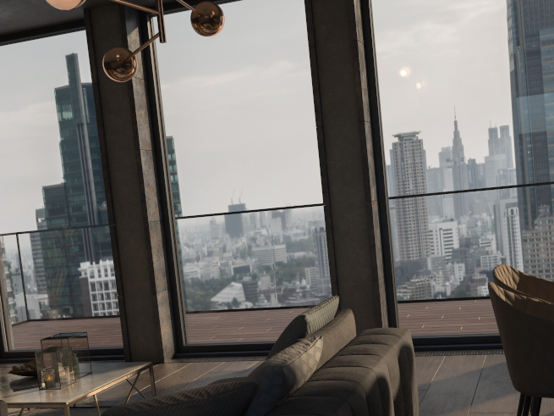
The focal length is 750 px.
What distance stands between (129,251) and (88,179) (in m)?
0.87

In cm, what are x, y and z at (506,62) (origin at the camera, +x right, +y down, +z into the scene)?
(170, -107, 558)

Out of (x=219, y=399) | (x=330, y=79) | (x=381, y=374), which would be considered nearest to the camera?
(x=219, y=399)

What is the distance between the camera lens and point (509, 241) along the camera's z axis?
18.4 feet

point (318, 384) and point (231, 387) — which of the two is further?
point (318, 384)

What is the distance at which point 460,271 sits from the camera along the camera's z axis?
574 centimetres

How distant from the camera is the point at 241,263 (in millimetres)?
6359

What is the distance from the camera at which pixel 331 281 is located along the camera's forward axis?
579 centimetres

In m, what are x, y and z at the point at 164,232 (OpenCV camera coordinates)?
(-0.98, 0.22, 6.54)

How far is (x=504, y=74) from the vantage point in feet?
18.3

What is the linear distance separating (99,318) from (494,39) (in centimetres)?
415

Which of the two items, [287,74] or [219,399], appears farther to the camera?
[287,74]

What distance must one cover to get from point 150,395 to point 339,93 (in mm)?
2630

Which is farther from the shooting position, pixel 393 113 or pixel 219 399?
pixel 393 113

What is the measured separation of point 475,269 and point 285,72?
2192 mm

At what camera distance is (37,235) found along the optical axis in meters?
7.03

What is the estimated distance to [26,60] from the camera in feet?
22.9

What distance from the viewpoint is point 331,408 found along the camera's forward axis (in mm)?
2398

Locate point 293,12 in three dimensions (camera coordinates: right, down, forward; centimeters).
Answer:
(14, -156, 612)

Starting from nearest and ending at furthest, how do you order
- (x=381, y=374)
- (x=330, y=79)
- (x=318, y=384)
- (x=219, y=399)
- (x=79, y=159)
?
(x=219, y=399) < (x=318, y=384) < (x=381, y=374) < (x=330, y=79) < (x=79, y=159)

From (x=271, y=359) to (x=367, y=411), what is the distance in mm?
402

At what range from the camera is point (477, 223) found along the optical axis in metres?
5.69

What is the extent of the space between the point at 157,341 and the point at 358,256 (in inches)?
74.9
